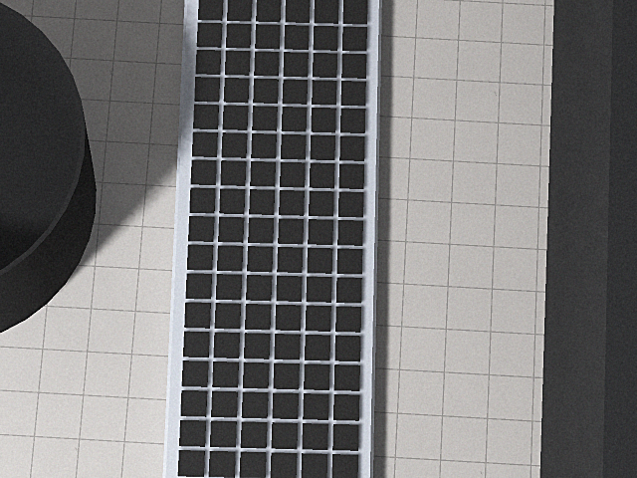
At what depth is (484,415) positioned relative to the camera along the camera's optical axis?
4.805 ft

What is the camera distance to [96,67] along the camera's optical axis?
1.533 meters

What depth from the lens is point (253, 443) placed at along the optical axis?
144.1 cm

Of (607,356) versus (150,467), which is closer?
(607,356)

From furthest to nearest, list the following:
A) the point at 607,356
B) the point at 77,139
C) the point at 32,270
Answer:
the point at 77,139 → the point at 32,270 → the point at 607,356

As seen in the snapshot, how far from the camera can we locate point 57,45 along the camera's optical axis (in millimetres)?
1537

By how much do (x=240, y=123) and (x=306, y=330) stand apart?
144 millimetres

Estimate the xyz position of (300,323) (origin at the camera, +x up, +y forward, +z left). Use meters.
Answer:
(-0.053, 1.464, 0.012)

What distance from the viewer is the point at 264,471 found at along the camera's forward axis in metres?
1.436

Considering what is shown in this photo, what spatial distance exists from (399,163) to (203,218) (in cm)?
13.4

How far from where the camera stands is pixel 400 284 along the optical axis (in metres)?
1.490

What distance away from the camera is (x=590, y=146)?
126.3cm

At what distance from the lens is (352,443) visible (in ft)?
4.729

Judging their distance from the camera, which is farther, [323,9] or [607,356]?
[323,9]

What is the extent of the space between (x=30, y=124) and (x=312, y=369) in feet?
0.815

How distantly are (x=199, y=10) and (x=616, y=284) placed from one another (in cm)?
47.2

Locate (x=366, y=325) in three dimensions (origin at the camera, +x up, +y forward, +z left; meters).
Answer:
(-0.054, 1.467, -0.030)
